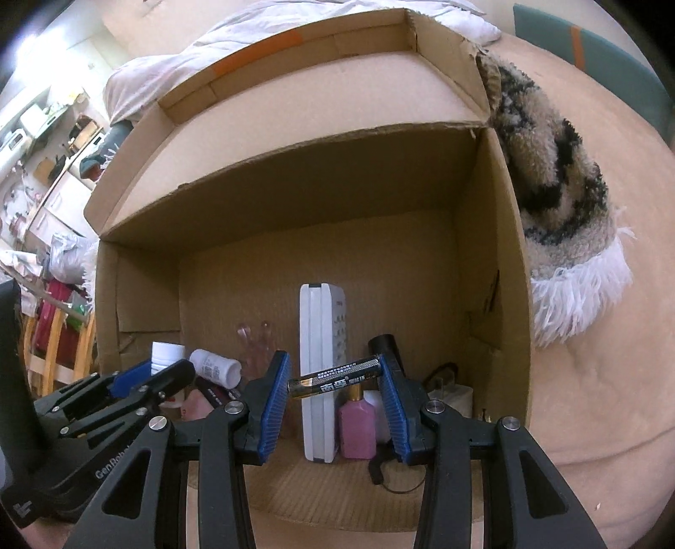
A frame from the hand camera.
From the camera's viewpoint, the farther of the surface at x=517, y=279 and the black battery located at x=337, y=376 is the black battery located at x=337, y=376.
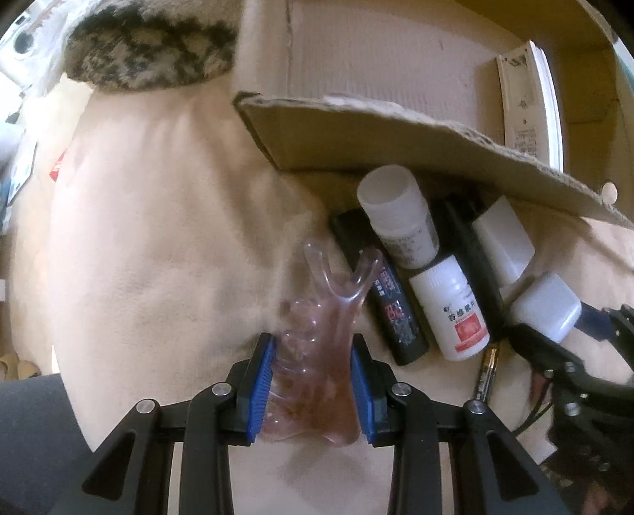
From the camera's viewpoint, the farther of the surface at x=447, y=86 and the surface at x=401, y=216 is the surface at x=447, y=86.
